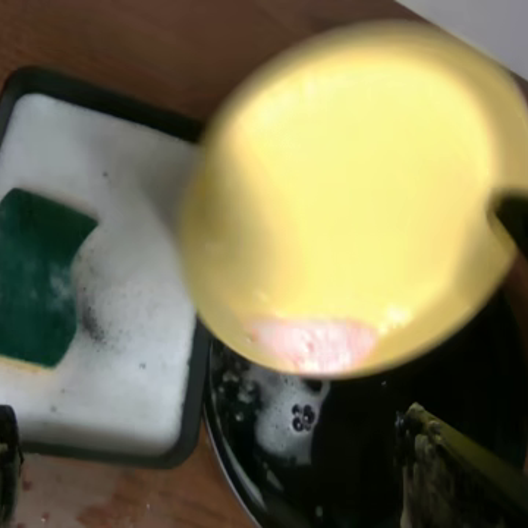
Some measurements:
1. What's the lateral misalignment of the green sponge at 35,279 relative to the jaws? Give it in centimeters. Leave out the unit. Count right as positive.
-11.8
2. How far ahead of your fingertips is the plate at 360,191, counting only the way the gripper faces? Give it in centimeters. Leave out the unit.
15.9
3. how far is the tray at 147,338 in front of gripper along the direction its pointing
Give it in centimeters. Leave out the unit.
23.1
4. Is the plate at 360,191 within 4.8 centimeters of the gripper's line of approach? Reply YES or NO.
NO
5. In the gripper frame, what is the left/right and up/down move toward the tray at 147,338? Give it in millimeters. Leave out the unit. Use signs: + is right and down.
(-47, 138)
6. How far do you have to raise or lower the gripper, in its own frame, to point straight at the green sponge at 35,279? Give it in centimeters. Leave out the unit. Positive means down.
8.0
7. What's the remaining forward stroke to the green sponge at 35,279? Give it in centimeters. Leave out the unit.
21.7
